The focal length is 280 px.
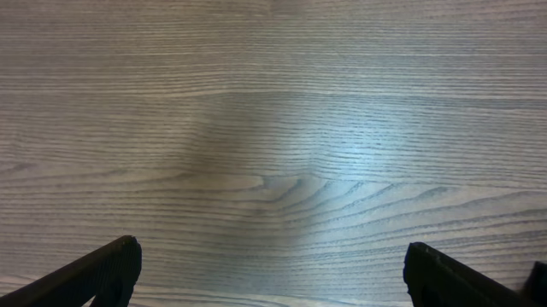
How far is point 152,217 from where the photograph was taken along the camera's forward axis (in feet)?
0.963

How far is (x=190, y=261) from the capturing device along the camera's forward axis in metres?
0.290

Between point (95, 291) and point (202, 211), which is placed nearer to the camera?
point (95, 291)

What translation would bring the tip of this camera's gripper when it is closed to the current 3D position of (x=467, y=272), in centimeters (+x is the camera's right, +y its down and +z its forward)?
(5.0, -0.4, -2.6)

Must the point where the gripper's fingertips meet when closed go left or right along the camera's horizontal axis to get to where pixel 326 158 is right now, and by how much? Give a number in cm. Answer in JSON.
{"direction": "right", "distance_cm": 5.4}

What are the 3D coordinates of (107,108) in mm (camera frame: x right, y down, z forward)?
(-182, -50, 300)

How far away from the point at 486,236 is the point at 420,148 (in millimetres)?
111

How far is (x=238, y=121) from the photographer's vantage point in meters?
0.293

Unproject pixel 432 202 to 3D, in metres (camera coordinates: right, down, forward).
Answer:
(0.162, 0.049, 0.281)

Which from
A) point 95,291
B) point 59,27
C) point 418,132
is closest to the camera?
point 95,291

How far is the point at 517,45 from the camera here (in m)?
0.283

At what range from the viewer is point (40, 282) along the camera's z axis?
0.061m

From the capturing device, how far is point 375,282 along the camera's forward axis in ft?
0.922

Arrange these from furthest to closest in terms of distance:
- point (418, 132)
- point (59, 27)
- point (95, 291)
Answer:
point (59, 27), point (418, 132), point (95, 291)

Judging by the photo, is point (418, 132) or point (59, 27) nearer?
point (418, 132)

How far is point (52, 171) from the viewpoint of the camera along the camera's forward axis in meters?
0.301

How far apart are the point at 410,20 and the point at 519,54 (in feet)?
0.377

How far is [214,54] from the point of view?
0.297 metres

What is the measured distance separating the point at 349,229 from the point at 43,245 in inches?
12.97

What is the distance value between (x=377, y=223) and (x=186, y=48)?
0.899 ft

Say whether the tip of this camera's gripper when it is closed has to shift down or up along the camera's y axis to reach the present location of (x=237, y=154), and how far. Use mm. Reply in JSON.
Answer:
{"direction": "up", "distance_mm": 33}

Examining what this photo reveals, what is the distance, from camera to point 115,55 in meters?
0.303

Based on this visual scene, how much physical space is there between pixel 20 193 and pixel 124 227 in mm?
123

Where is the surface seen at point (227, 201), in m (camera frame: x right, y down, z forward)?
(-0.049, 0.050, 0.290)

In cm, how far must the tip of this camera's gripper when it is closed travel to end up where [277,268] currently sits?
20.9

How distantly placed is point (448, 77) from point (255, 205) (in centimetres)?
24.0
